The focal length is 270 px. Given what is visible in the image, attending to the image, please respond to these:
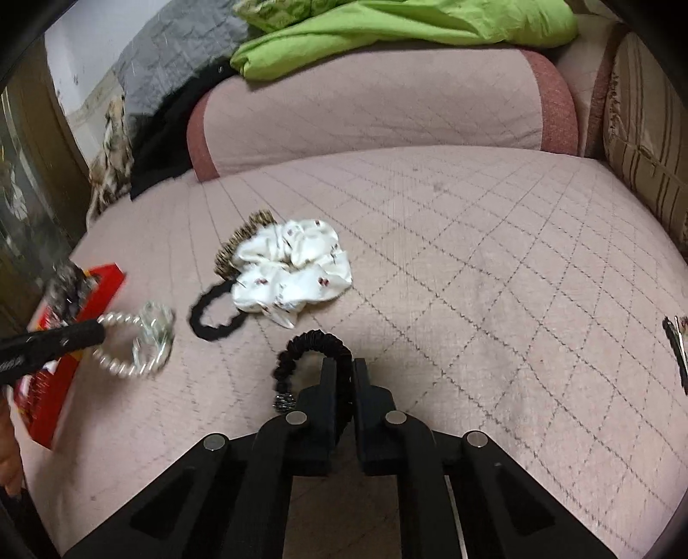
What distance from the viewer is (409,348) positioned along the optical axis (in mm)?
143

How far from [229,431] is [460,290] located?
0.167m

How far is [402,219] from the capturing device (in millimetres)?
216

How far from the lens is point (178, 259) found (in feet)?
0.871

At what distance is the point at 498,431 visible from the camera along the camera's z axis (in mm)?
99

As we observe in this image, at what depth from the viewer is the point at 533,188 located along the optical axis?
211 millimetres

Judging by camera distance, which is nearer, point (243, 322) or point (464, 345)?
point (464, 345)

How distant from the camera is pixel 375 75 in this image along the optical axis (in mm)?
304

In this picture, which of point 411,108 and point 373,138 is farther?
point 373,138

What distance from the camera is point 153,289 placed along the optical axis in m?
0.242

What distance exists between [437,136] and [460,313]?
34.1 centimetres

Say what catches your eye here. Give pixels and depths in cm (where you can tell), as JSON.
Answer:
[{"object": "leopard scrunchie", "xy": [239, 237], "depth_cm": 18.0}, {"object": "pink bolster", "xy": [379, 112], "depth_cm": 34.1}, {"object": "white patterned scrunchie", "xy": [292, 270]}, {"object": "black ruffled scrunchie", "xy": [310, 345], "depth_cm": 14.1}]

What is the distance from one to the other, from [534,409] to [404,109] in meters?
0.419

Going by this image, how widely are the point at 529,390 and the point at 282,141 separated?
488 mm

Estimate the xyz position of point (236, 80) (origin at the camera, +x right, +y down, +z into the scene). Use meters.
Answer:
(-0.211, -0.443, 0.373)

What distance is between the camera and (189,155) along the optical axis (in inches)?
20.43

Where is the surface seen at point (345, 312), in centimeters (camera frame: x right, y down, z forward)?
(0.4, 1.0, 16.9)

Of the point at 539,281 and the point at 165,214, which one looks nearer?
the point at 539,281
